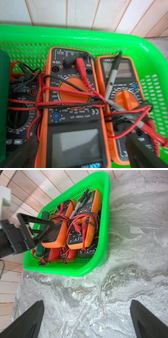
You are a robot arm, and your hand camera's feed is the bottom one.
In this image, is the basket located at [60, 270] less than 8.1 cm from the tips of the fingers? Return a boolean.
False
